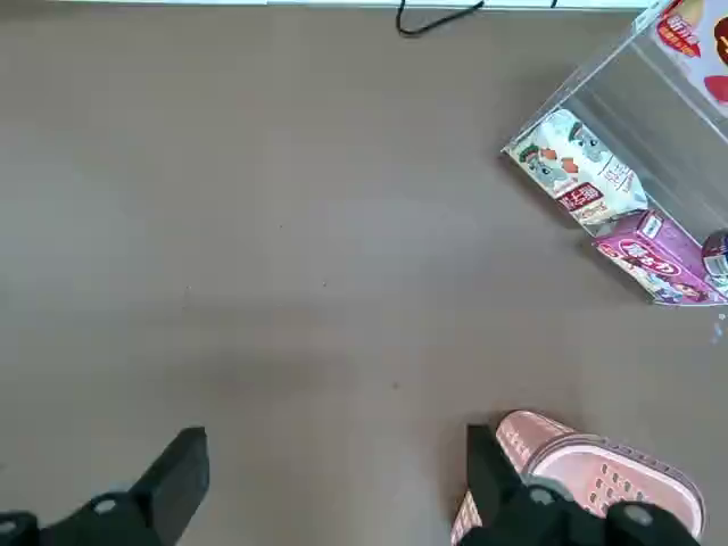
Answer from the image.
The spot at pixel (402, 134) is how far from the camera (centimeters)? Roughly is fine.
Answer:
It's about 61 cm away.
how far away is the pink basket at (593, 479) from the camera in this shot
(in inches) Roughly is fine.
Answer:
Maybe 25 in.
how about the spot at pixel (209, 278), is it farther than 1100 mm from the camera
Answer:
No
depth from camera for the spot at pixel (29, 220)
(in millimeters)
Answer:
Estimated at 604 mm.
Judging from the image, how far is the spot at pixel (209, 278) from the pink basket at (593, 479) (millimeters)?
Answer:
They're about 613 mm apart.
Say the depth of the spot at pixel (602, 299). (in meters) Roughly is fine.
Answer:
About 0.63 m from the camera.
